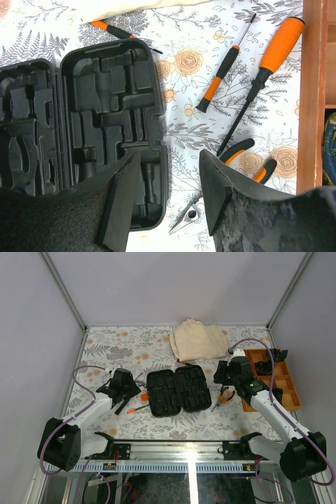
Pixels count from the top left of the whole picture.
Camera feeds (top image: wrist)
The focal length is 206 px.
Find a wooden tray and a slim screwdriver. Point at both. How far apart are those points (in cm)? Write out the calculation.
Wooden tray: at (312, 94), depth ≈ 21.7 cm
Slim screwdriver: at (220, 78), depth ≈ 26.5 cm
Gap in the image plane ≈ 9.1 cm
Depth gap = 26.5 − 21.7 = 4.8 cm
Total distance = √(gap in the image plane² + depth gap²) = √(9.1² + 4.8²) = 10.3 cm
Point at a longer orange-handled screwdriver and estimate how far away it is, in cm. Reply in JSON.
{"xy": [273, 52], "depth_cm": 24.1}
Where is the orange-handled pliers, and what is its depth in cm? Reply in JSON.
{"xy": [238, 150], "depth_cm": 25.0}
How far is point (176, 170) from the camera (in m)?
0.286
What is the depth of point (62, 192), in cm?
7.3
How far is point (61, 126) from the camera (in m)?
0.295
